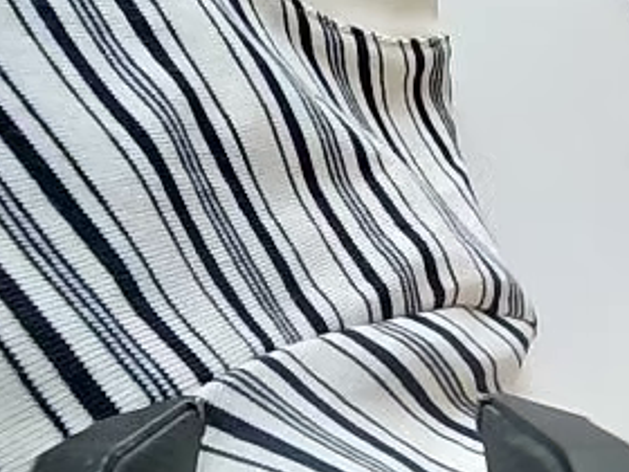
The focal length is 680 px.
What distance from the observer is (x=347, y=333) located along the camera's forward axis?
0.14m

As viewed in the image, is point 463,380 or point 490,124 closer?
point 463,380

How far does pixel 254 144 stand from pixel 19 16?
0.155 ft

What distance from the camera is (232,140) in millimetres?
148

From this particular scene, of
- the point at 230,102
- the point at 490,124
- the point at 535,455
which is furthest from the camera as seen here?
the point at 490,124

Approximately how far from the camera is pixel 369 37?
203mm

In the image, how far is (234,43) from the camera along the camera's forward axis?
16.3cm

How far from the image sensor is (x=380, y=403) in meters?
0.14

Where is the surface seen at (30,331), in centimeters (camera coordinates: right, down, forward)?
(-4.1, 1.4, 10.1)

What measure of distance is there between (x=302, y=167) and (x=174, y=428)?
0.08 m

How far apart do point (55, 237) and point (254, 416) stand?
4.3cm

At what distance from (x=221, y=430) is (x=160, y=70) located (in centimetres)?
7.4

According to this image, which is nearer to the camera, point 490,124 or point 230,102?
point 230,102

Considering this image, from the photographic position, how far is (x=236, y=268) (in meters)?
0.13

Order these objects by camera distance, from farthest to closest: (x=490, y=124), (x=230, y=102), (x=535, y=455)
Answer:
(x=490, y=124) → (x=230, y=102) → (x=535, y=455)

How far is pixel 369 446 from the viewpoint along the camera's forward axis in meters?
0.13

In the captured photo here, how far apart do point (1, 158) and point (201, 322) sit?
0.04 metres

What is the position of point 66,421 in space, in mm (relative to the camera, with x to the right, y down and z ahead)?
(-36, 27, 97)

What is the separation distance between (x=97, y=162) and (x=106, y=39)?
0.03 m

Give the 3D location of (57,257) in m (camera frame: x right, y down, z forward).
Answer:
(-0.040, 0.004, 0.111)

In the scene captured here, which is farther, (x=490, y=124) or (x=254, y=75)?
(x=490, y=124)

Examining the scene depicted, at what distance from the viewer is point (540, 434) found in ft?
0.24

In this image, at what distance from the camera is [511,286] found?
199 millimetres
